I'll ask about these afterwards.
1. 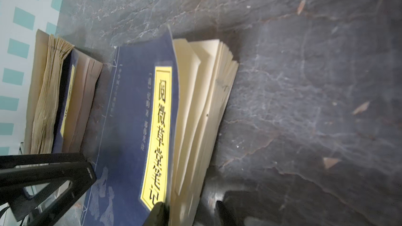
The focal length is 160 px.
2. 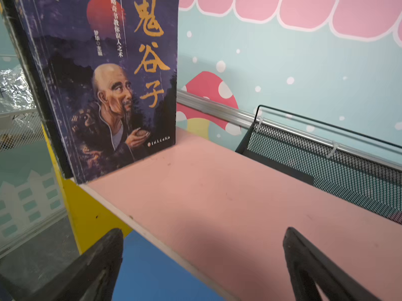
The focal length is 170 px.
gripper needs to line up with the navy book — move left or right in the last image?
left
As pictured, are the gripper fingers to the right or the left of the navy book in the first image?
right
